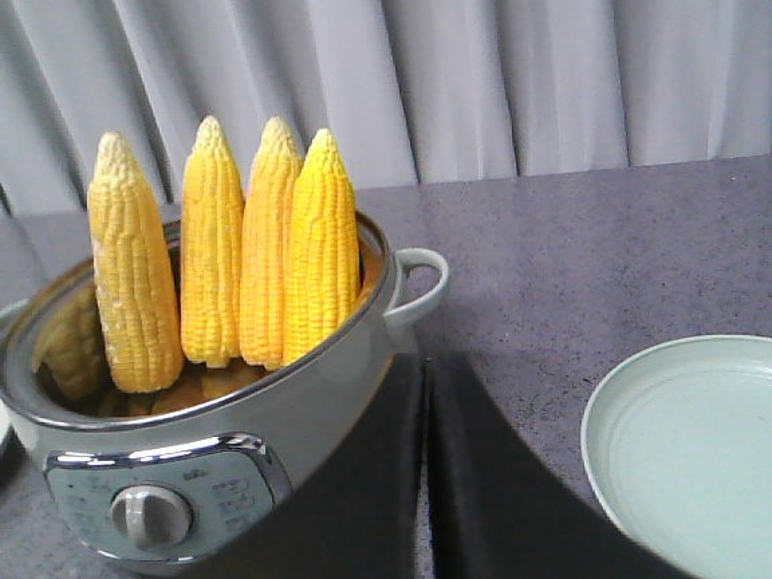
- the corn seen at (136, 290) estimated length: 17.2 centimeters.
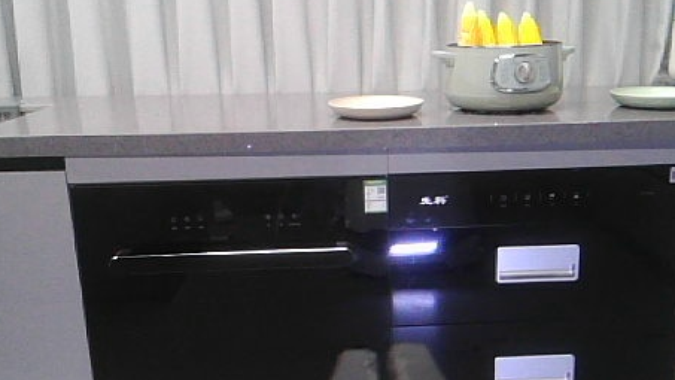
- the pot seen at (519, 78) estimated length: 23.1 centimeters.
